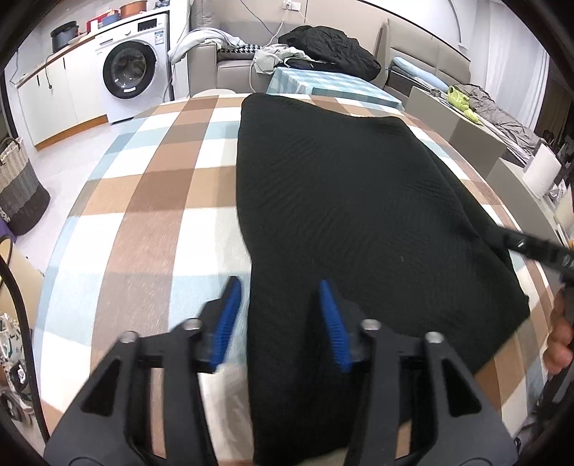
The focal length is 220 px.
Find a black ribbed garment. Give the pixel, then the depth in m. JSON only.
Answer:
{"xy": [341, 201], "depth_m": 0.209}

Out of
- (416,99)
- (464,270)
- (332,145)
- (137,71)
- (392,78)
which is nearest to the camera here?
(464,270)

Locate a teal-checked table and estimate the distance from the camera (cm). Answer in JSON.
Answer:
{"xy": [323, 84], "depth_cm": 94.5}

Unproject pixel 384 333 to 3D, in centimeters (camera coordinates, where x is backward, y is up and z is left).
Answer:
(-7.0, -4.0, -3.8)

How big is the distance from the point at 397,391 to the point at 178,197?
0.802ft

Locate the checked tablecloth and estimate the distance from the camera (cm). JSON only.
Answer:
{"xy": [144, 201], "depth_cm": 21.3}

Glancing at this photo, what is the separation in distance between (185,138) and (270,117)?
13.7 centimetres

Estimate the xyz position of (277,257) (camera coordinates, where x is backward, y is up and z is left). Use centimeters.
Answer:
(-16.5, -2.3, 0.4)

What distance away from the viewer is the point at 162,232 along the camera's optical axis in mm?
191

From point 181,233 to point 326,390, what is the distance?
0.577 ft

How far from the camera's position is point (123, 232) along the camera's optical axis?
0.604 ft

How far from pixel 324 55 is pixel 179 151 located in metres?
1.663

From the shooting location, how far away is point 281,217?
189 mm

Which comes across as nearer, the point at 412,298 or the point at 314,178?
the point at 412,298

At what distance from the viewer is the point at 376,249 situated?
0.586 ft

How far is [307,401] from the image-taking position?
0.101 meters

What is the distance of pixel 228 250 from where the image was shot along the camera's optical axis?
187 mm

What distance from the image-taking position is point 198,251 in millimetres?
183

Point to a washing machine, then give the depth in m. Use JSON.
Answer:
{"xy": [131, 68], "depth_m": 1.220}

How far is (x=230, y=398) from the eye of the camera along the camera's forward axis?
0.111m

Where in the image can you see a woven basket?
(18, 186)

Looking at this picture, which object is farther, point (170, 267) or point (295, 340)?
point (170, 267)
